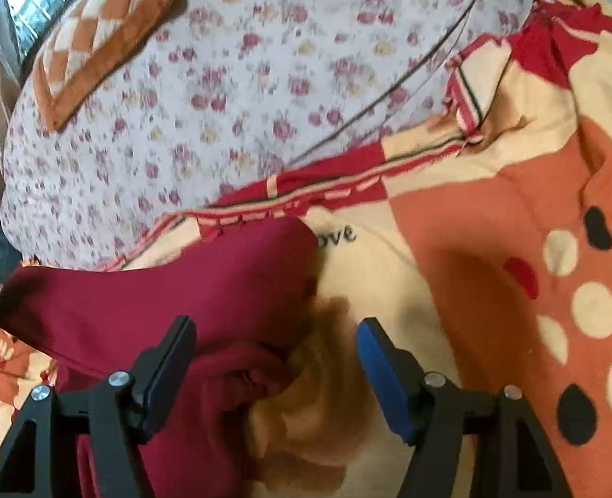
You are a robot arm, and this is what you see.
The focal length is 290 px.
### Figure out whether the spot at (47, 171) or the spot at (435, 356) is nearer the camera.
spot at (435, 356)

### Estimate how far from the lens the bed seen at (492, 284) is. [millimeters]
153

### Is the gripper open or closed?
The gripper is open.

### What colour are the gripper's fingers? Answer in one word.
Black

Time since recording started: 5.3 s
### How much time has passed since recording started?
5.3 seconds

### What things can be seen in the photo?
There is a plain folded cloth, a patterned blanket, a floral fabric item, a piece of checked fabric and two gripper fingers.

